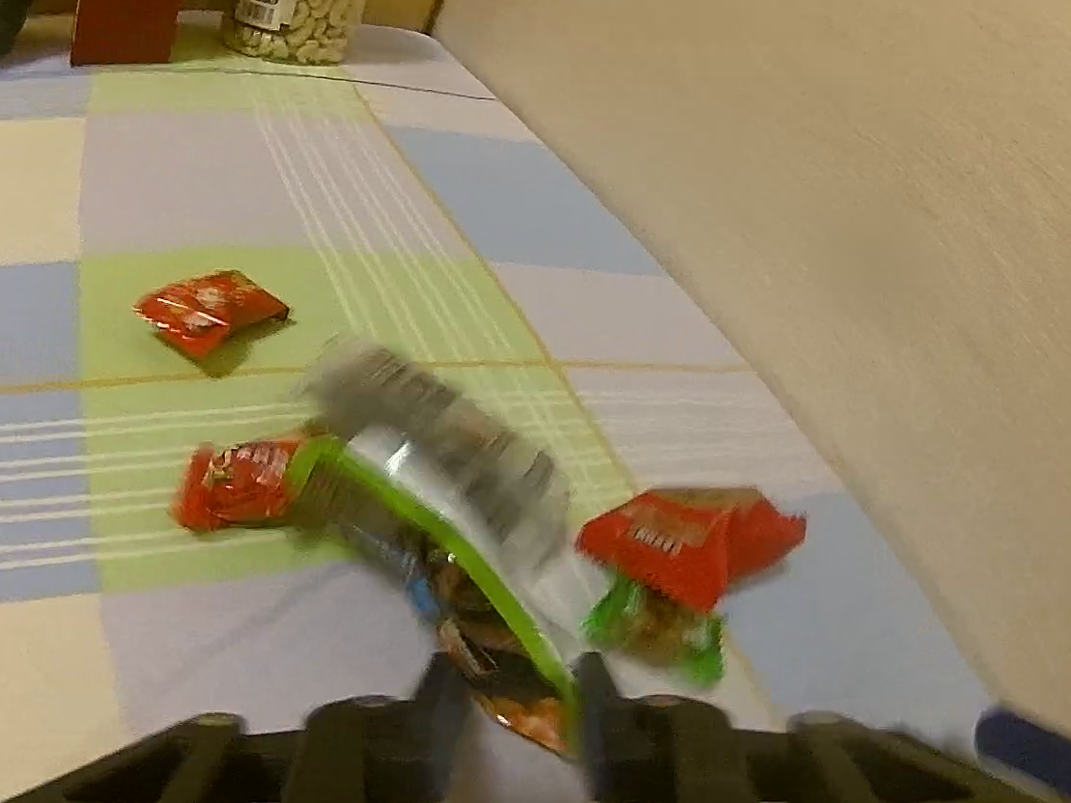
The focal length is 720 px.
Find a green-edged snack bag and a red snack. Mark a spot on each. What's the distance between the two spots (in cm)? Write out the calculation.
Green-edged snack bag: at (633, 618), depth ≈ 19.7 cm
Red snack: at (192, 313), depth ≈ 21.0 cm
Difference in the image plane ≈ 16.5 cm
Depth difference = 21.0 − 19.7 = 1.3 cm
Straight-line distance = √(difference in the image plane² + depth difference²) = √(16.5² + 1.3²) = 16.6 cm
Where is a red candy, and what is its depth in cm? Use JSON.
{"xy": [230, 487], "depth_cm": 17.6}
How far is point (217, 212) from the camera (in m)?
0.273
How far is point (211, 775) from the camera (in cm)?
7.7
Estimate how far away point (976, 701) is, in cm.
24.7
